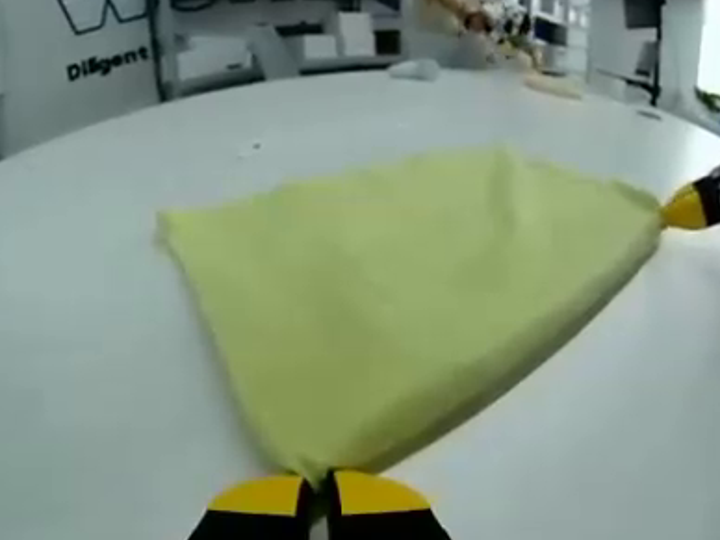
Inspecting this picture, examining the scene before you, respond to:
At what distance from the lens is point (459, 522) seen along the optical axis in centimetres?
10.6

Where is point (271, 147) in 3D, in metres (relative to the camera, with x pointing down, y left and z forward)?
(-0.139, 0.097, 0.421)

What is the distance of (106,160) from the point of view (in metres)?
0.441

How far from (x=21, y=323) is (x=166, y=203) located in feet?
0.537

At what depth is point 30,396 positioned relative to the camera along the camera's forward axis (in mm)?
135

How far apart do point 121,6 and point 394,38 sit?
196.0 cm

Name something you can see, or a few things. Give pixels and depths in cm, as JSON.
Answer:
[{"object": "white table", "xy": [34, 388], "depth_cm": 14.0}, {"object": "pale yellow garment", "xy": [414, 288], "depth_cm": 18.9}]

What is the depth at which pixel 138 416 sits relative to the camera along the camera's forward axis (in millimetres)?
136

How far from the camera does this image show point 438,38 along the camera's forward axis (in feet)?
4.128

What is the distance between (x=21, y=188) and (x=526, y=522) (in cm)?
64.8

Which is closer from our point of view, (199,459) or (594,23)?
(199,459)

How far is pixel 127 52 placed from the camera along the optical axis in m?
1.837

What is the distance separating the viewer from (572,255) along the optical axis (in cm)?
21.5

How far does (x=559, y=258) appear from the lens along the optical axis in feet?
0.692

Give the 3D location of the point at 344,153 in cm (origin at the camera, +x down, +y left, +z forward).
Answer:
(-12.2, 1.5, 39.9)

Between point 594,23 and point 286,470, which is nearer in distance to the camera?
point 286,470

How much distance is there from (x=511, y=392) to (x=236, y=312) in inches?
5.00

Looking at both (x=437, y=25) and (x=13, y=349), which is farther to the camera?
(x=437, y=25)
